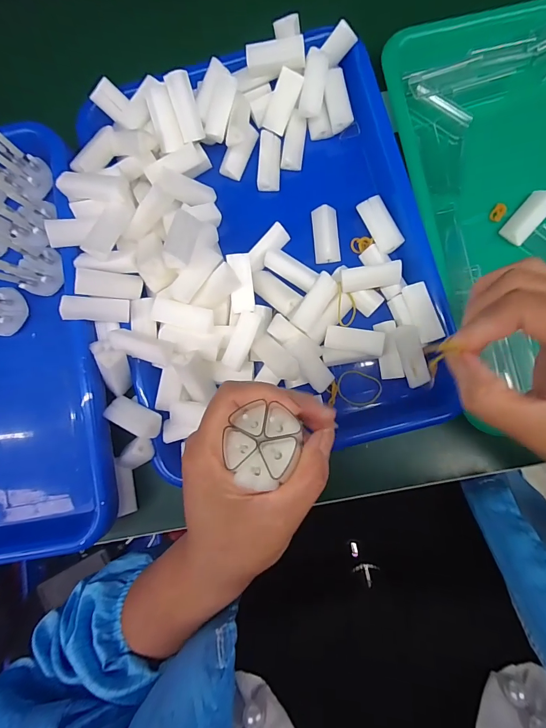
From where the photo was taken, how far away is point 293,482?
0.613ft

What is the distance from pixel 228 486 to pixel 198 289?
0.150 metres

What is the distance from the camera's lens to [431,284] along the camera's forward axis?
0.274m

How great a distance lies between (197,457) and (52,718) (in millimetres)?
178

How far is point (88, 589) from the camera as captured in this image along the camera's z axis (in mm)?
279

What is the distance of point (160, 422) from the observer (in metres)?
0.278

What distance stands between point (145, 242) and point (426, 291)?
8.69 inches

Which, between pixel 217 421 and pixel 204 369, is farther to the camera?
pixel 204 369

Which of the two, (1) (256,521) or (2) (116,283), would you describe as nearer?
(1) (256,521)

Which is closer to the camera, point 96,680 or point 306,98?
point 96,680

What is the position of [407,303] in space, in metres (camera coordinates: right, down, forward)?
(0.105, -0.048, 0.276)

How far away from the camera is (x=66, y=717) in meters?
0.228

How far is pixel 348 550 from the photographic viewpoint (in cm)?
27.6

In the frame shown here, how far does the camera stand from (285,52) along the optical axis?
0.272m

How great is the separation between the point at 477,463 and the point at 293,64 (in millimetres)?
355

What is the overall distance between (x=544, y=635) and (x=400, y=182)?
11.47 inches

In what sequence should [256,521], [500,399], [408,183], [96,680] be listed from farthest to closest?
[408,183]
[96,680]
[256,521]
[500,399]

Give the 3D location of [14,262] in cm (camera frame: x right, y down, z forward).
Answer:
(-20.7, -8.3, 29.5)

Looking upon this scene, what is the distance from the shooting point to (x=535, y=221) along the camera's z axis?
0.282 metres

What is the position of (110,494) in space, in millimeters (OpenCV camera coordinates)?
(-121, 97, 286)

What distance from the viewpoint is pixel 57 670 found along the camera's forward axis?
262 millimetres

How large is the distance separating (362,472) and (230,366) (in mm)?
142

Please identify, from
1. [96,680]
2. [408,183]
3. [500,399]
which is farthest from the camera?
[408,183]
